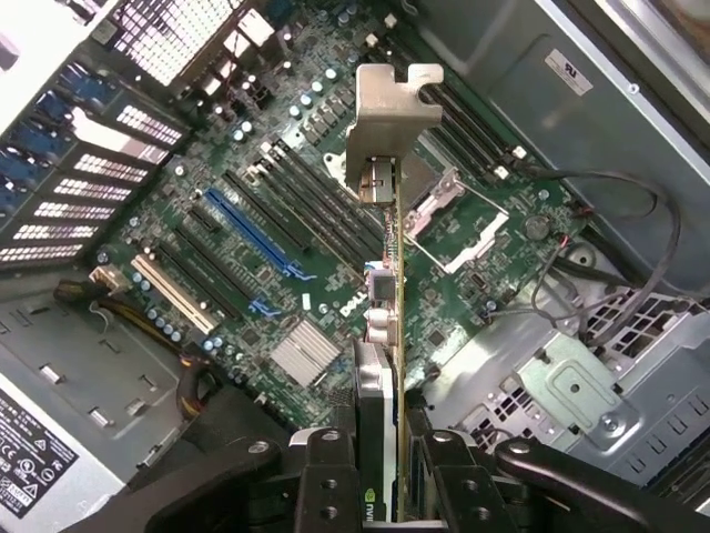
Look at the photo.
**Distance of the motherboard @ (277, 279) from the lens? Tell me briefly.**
Measured from the camera, the motherboard @ (277, 279) is 0.368 m away.

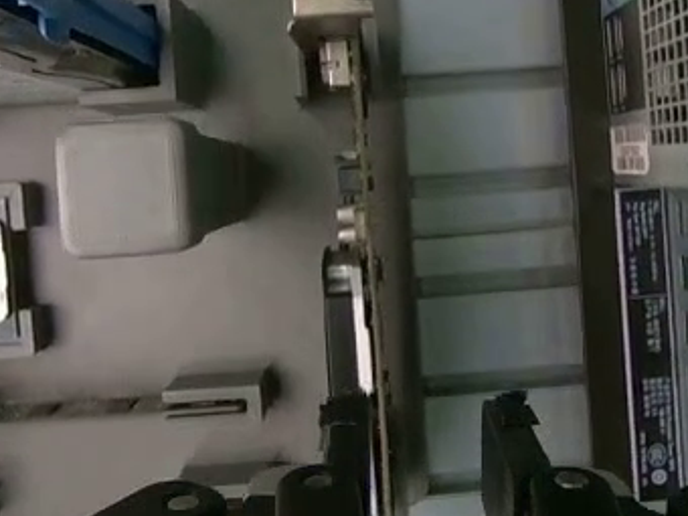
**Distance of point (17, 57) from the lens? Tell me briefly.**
Measured from the camera, point (17, 57) is 0.194 m away.

